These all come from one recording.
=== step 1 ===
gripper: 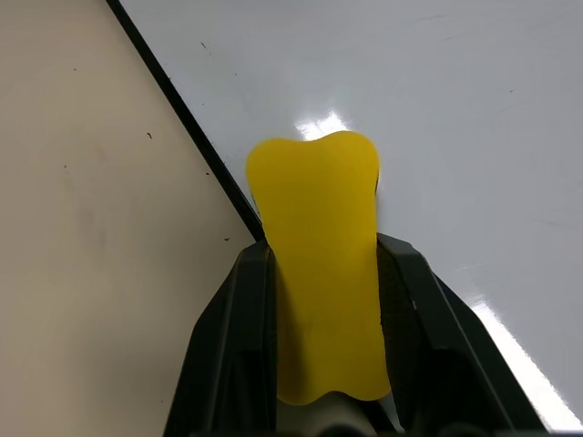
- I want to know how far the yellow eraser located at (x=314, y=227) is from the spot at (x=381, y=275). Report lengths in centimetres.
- 2.0 cm
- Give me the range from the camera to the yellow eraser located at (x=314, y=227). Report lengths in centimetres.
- 9.1 cm
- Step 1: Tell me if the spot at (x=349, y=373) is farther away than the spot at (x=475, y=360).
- yes
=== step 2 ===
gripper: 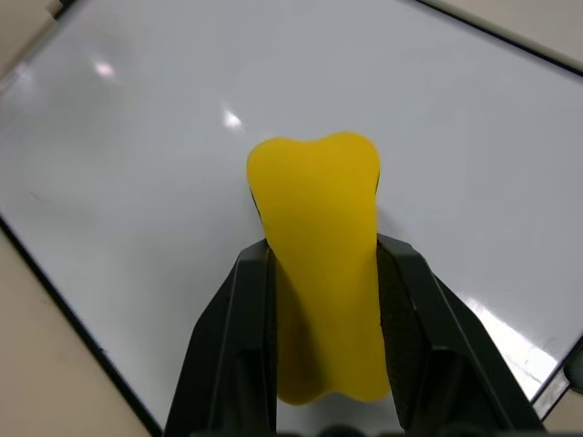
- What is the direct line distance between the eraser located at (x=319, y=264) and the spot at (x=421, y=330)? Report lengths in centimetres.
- 3.2 cm
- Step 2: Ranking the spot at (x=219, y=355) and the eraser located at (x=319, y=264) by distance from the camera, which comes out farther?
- the eraser located at (x=319, y=264)
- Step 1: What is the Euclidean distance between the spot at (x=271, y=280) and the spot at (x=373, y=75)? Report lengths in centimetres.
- 8.6 cm
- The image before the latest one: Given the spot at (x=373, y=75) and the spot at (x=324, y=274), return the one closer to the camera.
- the spot at (x=324, y=274)
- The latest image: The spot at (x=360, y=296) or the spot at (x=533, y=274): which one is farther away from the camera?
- the spot at (x=533, y=274)
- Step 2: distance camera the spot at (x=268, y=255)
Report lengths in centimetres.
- 8.7 cm
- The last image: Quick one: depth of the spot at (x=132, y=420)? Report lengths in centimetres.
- 13.2 cm
